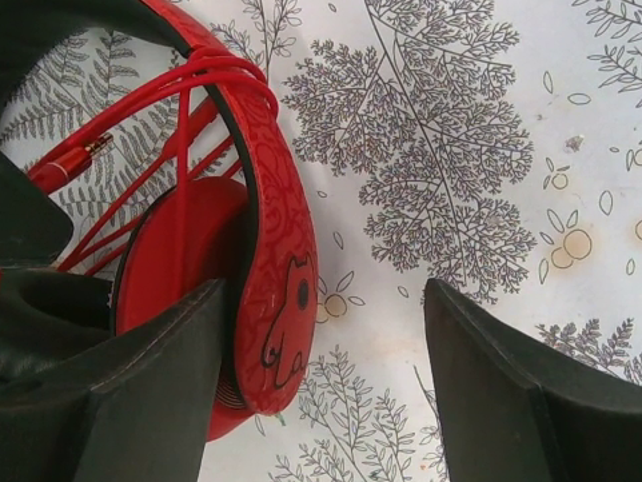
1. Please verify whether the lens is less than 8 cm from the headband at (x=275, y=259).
nope
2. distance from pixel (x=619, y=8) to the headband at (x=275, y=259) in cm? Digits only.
14.4
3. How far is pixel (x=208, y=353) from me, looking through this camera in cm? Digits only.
12.8
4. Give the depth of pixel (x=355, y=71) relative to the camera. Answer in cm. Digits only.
19.6
